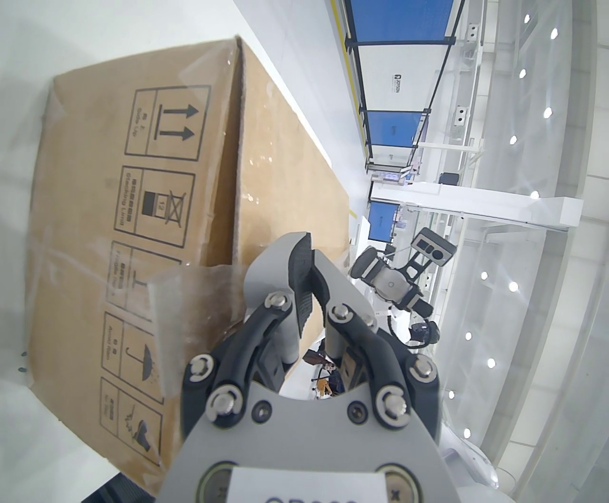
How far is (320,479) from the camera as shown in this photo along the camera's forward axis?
47 mm

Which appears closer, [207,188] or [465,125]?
[207,188]

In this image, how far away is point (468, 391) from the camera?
18.618ft

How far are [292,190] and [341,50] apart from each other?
3109mm

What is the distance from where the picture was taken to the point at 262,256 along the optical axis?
104 millimetres

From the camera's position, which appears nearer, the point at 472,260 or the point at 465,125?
the point at 465,125

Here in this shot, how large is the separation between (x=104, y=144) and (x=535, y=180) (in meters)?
7.40

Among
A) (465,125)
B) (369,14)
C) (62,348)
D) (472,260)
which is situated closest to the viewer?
(62,348)

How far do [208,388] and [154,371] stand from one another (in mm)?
60

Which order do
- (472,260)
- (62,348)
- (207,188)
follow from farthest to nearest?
1. (472,260)
2. (62,348)
3. (207,188)

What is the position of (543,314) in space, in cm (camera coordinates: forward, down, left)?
(458.2, 137.1, -506.2)

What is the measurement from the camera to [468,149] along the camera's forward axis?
202.57 inches

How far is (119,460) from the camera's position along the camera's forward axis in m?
0.12

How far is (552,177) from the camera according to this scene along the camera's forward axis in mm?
4807

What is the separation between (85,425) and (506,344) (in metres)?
7.22

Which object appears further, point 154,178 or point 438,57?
point 438,57

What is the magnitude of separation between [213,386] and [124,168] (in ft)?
0.37

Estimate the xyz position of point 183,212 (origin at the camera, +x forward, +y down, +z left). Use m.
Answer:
(0.099, -0.017, 0.056)

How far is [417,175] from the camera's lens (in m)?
5.61

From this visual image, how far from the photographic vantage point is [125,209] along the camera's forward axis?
109 mm

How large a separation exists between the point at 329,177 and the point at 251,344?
188 millimetres

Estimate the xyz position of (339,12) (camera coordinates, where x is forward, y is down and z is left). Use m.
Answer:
(2.025, -2.292, -0.275)

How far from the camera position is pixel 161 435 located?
10.6 centimetres
